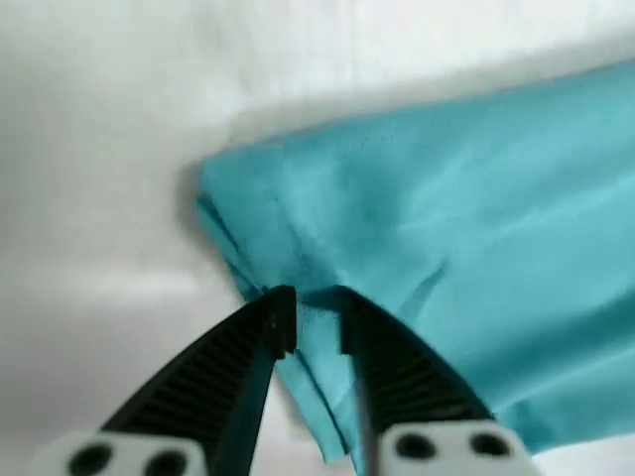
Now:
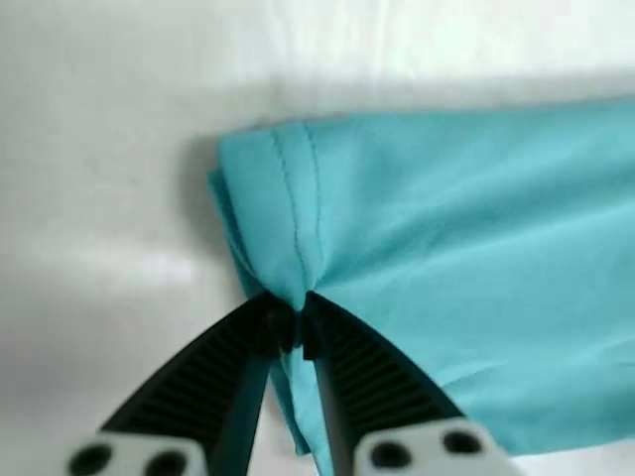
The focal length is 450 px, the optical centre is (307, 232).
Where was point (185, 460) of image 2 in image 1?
on the gripper
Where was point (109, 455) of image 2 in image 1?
on the gripper
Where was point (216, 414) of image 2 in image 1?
on the gripper
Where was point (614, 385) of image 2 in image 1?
out of view
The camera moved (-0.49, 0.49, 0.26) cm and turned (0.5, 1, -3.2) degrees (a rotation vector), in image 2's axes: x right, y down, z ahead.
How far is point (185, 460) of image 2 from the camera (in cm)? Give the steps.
Same point in image 1: it moves with the camera, so can't triangulate
Depth by eye: about 7.2 cm
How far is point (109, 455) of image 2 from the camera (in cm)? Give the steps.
Same point in image 1: it moves with the camera, so can't triangulate
Depth by eye: about 7.3 cm
